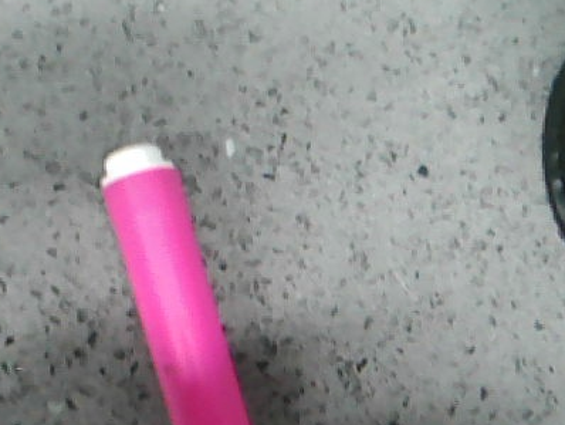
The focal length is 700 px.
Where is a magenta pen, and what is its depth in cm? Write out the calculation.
Location: (141, 184)
Opposite edges: (170, 417), (241, 397)
Apparent size = sqrt((241 - 170)^2 + (417 - 397)^2) = 74 px
Real size: about 1.5 cm
Distance = focal length * real size / apparent size = 700 * 1.5 / 74 = 14.2 cm
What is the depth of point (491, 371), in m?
0.165
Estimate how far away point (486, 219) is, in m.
0.166
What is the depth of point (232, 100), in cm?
15.5
